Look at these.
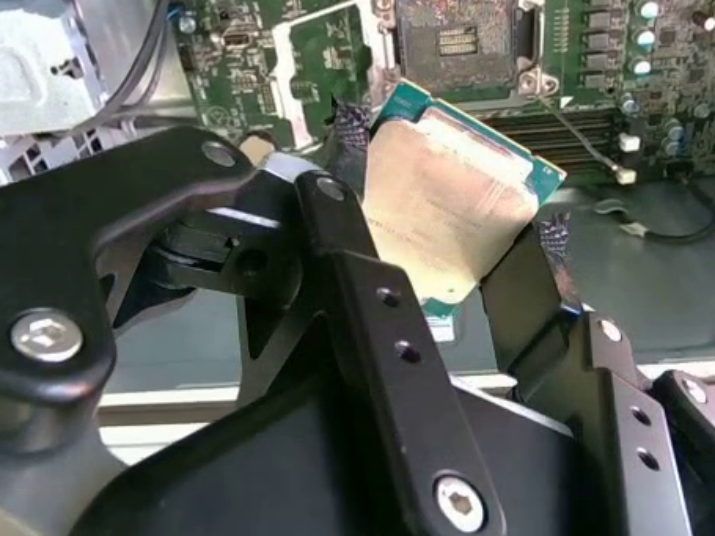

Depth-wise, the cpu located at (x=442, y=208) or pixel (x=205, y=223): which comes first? Pixel (x=205, y=223).
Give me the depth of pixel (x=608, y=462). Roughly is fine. 80mm.
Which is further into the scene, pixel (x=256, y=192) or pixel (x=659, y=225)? Pixel (x=659, y=225).
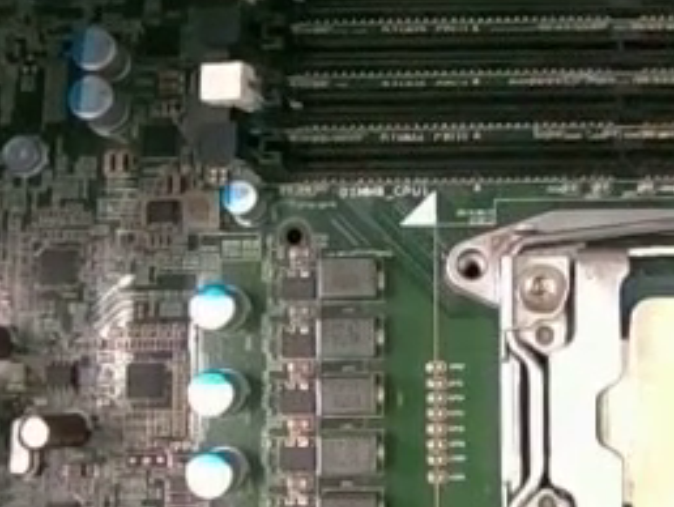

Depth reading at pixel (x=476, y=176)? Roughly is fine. 187mm.
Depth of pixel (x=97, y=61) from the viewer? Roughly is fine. 194mm.
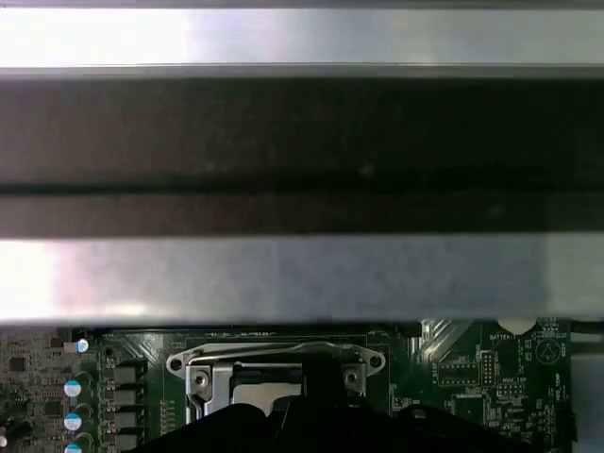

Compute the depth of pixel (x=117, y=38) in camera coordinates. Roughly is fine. 201mm.
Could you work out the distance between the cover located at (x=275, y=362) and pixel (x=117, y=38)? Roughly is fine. 190mm.
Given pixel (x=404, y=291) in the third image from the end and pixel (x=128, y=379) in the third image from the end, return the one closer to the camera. Pixel (x=404, y=291) in the third image from the end.
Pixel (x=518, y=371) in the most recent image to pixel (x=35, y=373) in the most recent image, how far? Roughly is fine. 231mm.
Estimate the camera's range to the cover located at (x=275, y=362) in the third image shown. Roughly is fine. 173mm.
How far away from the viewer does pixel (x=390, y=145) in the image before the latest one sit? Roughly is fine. 189mm.
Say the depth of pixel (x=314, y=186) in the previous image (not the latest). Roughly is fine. 193mm.
